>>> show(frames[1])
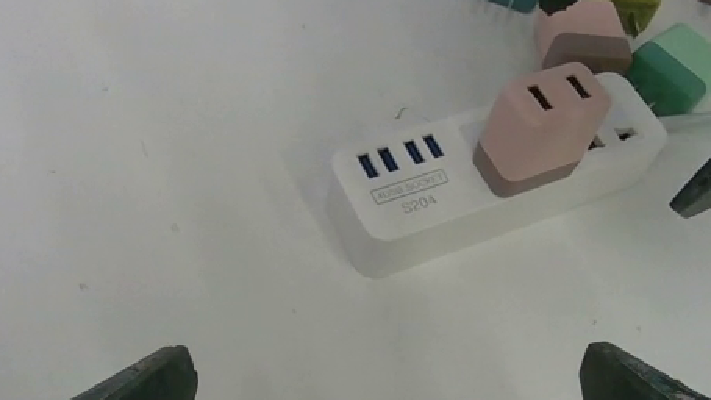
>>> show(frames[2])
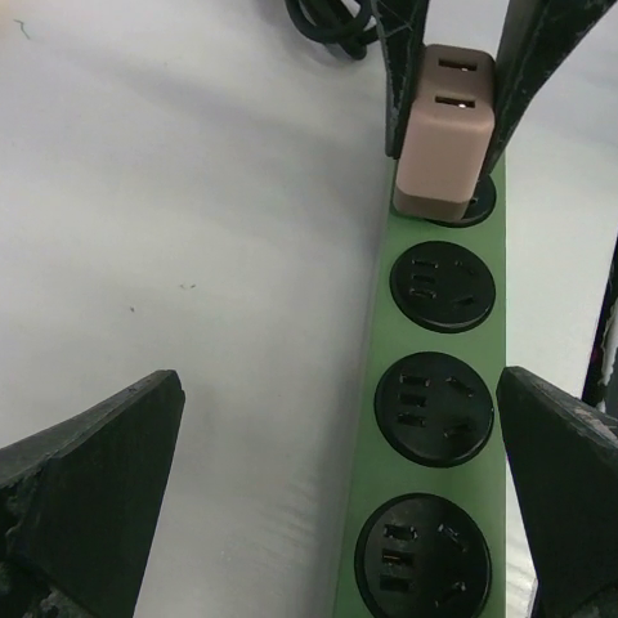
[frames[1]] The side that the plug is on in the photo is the right.
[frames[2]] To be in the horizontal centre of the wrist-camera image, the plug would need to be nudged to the left.
